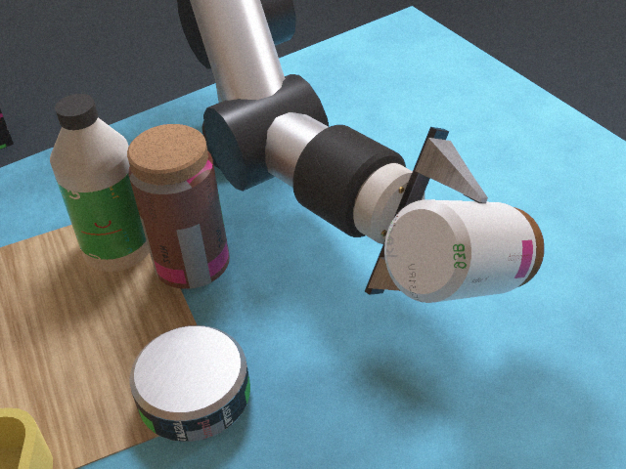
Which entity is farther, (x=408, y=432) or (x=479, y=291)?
(x=408, y=432)

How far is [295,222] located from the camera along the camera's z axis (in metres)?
0.76

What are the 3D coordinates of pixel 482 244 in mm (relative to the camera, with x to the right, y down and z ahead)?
(106, 6, 522)

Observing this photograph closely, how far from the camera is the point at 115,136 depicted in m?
0.67

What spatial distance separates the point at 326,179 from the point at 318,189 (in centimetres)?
1.1

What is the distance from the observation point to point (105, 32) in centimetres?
238.2

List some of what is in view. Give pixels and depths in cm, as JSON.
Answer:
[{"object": "jar", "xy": [462, 249], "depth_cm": 51.1}]

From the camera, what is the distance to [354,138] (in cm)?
61.8

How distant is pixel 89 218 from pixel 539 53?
5.734 ft

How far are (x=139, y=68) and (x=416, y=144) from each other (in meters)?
1.55

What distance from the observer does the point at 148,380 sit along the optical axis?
59.9 cm

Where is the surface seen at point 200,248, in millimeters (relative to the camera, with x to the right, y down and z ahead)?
(-91, 11, 674)

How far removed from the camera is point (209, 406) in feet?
1.91

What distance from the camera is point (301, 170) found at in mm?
622

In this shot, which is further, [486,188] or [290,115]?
[486,188]

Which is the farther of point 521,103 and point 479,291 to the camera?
point 521,103

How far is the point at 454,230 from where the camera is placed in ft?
1.68

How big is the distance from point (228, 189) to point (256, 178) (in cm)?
13.6
